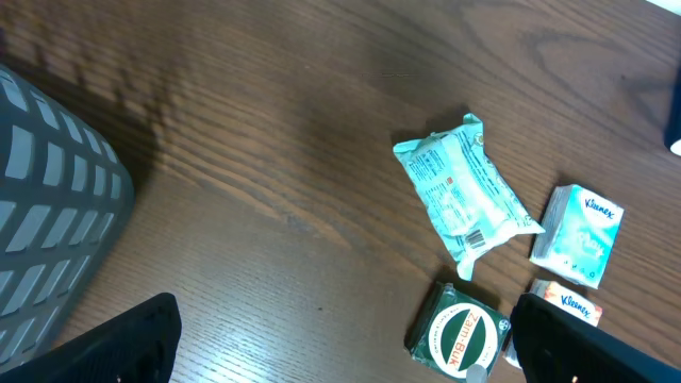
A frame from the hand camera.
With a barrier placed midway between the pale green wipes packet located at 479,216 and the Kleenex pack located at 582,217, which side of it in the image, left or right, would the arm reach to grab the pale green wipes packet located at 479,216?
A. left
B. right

A

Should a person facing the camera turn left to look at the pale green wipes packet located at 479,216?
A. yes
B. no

A

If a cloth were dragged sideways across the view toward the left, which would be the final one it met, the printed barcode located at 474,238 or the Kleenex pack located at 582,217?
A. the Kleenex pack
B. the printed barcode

B

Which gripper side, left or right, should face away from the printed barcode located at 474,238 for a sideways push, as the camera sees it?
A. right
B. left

B

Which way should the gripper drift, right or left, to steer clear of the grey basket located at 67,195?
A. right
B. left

A

